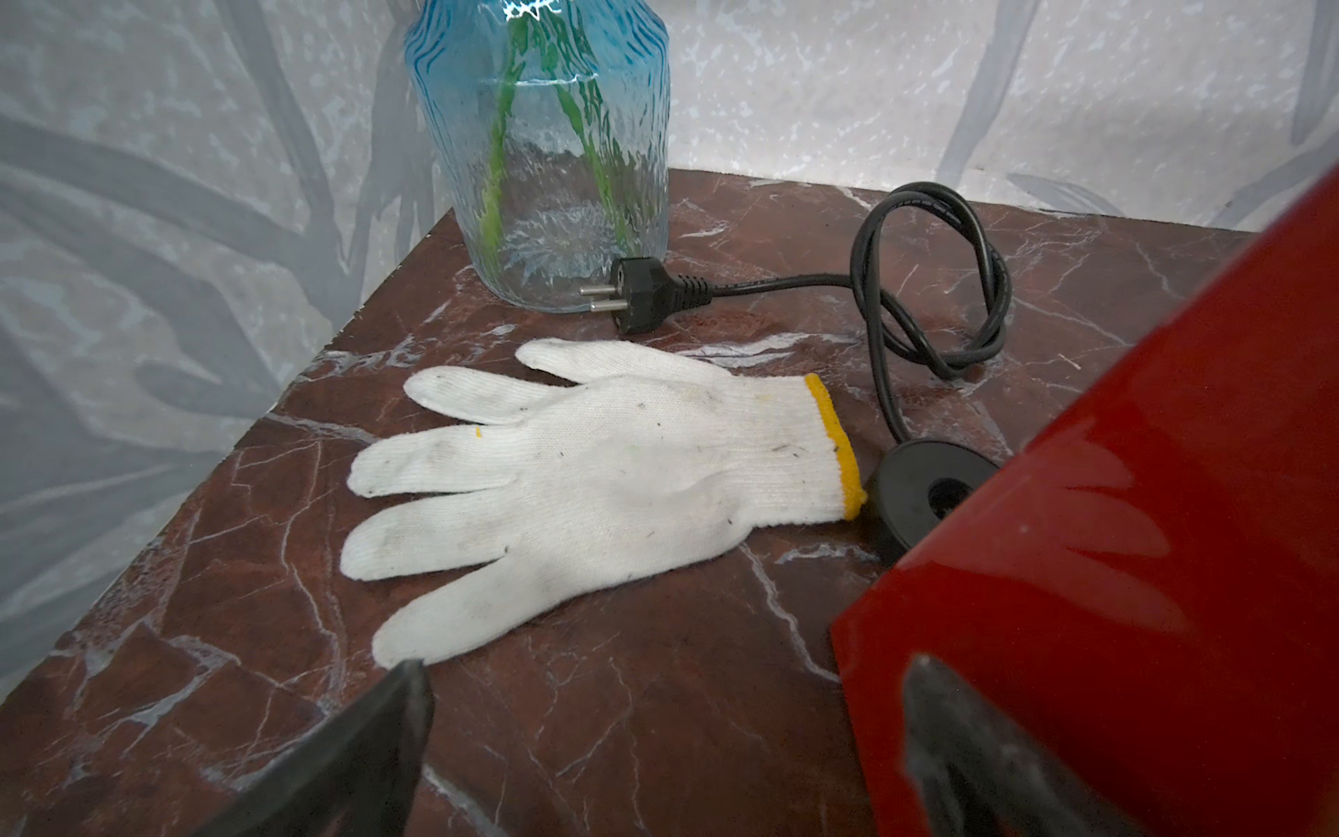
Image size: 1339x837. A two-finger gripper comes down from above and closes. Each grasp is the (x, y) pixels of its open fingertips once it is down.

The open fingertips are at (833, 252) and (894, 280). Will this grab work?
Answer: Yes

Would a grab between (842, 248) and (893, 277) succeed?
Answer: Yes

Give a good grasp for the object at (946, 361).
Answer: [[826, 252], [902, 284]]

